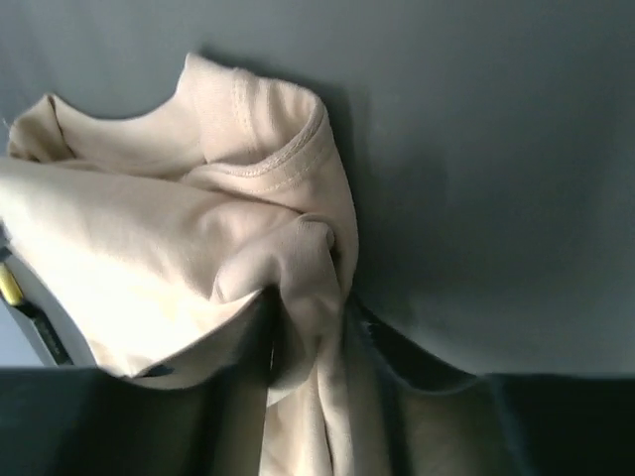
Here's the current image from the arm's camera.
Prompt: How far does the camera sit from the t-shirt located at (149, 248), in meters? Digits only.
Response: 0.162

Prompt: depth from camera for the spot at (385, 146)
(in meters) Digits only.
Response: 0.117

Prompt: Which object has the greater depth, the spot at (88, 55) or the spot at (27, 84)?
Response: spot at (27, 84)

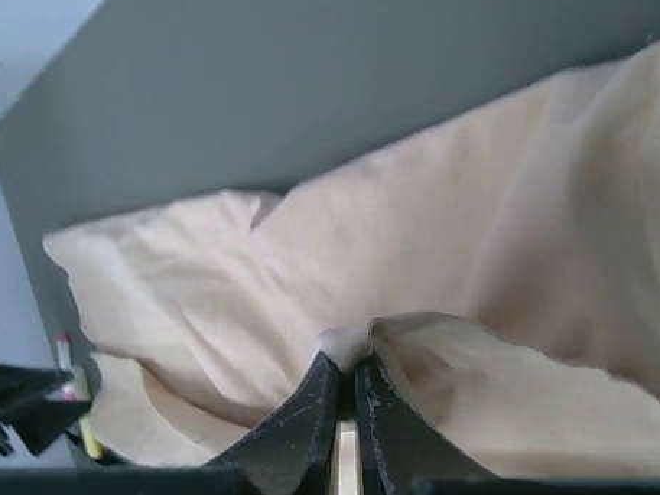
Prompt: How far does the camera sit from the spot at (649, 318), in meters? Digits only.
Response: 0.175

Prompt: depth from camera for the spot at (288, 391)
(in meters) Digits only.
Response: 0.331

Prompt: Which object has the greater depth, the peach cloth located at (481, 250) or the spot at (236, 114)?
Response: spot at (236, 114)

